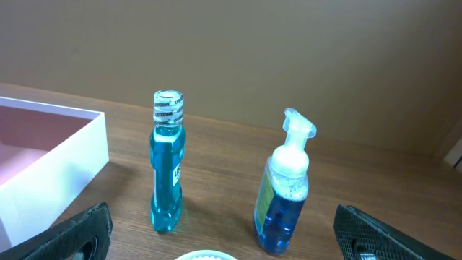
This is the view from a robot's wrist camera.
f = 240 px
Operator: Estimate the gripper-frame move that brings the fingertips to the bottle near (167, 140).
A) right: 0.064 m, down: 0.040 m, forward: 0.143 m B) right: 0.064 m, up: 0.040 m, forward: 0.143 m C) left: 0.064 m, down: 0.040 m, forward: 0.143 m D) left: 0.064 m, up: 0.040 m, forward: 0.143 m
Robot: C
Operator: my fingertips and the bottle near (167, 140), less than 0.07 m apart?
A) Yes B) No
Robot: B
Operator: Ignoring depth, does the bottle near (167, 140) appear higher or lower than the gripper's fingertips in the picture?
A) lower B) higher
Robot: B
